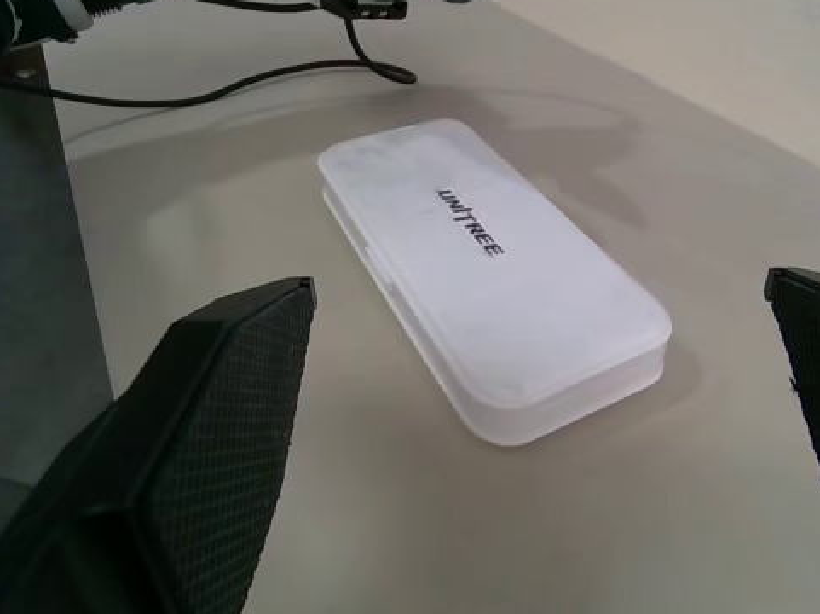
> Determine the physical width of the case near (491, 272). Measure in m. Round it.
0.09 metres
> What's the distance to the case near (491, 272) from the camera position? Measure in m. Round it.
Roughly 0.29 metres.
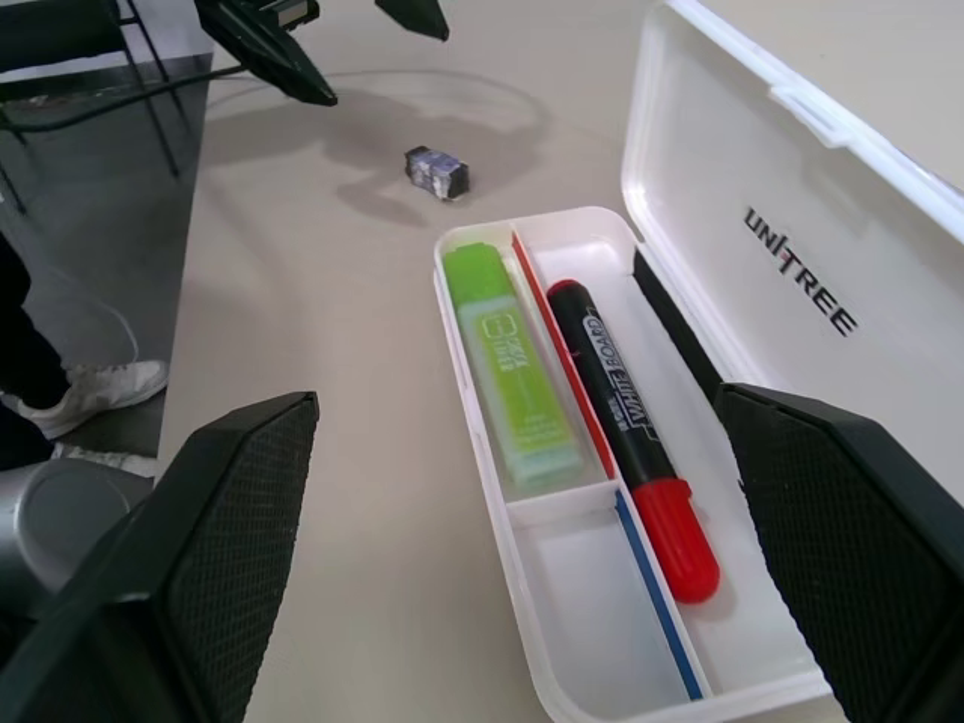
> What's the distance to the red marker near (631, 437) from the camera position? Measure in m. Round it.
Roughly 0.19 metres.
